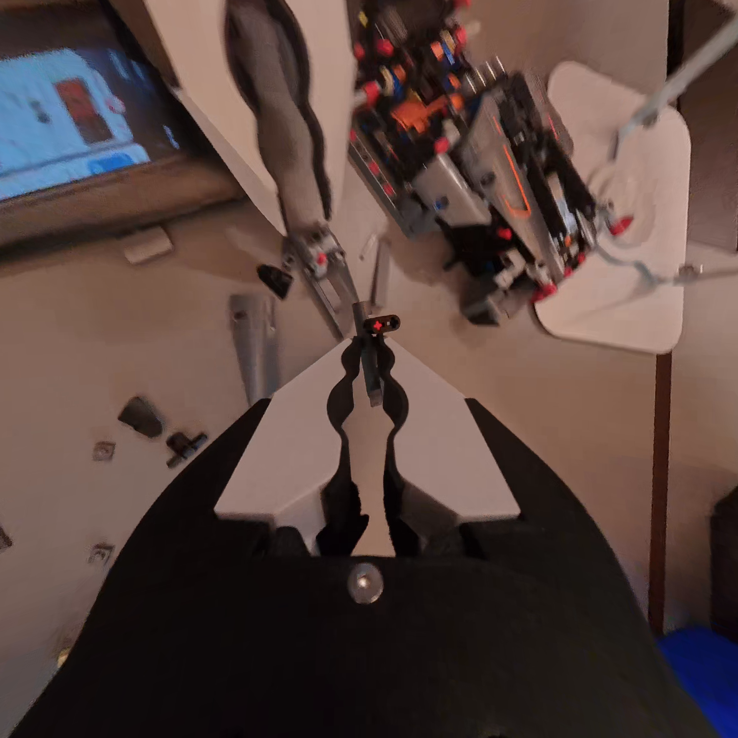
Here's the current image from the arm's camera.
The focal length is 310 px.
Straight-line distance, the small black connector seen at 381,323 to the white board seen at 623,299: 25.4 centimetres.
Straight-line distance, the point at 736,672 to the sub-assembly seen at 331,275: 42.4 centimetres.
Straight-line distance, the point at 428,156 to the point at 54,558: 30.8 centimetres.
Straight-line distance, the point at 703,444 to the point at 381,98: 41.4 centimetres.
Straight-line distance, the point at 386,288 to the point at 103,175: 16.0 centimetres.
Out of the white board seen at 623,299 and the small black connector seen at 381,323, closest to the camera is the small black connector.
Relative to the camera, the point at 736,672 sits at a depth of 23.7 centimetres.
